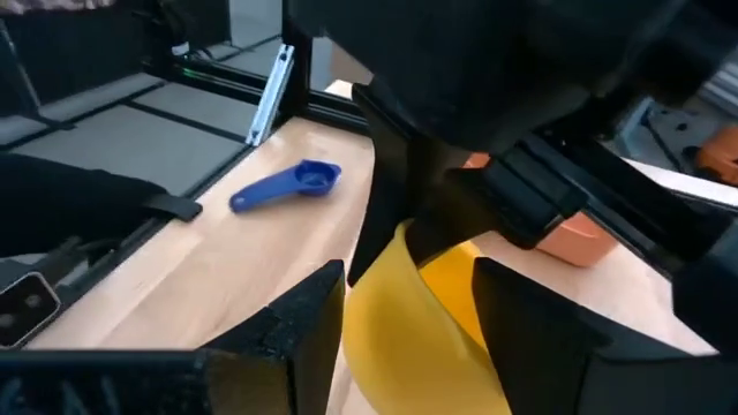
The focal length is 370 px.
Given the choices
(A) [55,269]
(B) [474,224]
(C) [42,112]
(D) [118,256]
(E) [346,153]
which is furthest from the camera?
(C) [42,112]

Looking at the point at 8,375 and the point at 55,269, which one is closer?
the point at 8,375

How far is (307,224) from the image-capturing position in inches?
15.16

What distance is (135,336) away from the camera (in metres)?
0.27

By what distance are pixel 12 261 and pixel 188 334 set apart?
0.12m

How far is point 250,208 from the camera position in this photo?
1.285 feet

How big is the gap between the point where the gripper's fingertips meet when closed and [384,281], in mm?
20

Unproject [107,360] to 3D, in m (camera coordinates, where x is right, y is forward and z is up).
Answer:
(-0.025, 0.035, -0.014)

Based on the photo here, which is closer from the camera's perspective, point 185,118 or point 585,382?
point 585,382

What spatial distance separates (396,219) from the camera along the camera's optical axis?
0.14 m

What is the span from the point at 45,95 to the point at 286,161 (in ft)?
7.73

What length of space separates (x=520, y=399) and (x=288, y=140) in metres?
0.46

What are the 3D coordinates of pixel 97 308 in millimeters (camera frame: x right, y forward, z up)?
(-211, 283, -77)

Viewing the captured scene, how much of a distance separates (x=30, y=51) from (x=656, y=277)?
105.41 inches

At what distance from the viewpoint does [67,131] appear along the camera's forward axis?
6.147 feet

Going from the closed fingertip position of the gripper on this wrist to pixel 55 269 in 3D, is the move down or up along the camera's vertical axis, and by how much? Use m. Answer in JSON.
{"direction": "down", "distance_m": 0.025}

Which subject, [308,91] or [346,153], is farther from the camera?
[308,91]

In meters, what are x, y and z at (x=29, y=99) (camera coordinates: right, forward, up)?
(-1.802, 1.941, 0.569)

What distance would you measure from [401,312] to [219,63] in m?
0.63

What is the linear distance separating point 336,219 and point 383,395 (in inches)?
10.90

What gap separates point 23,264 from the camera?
0.813ft

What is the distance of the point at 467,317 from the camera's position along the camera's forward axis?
0.16 metres

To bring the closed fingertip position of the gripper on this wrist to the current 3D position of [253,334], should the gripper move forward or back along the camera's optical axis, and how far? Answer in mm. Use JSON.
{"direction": "back", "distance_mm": 47}

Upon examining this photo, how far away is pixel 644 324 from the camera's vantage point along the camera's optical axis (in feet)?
1.16

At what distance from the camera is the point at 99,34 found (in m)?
2.21

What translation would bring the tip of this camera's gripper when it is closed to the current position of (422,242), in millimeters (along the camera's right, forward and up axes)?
(7, 24, 6)

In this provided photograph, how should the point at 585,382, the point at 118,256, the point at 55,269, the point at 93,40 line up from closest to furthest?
the point at 585,382
the point at 55,269
the point at 118,256
the point at 93,40
